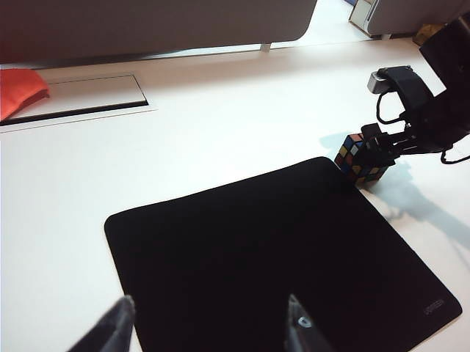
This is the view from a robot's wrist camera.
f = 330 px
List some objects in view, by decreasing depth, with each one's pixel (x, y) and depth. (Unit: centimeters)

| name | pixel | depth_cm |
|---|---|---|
| red cloth | [19, 88] | 51.3 |
| black mouse pad | [217, 269] | 39.3 |

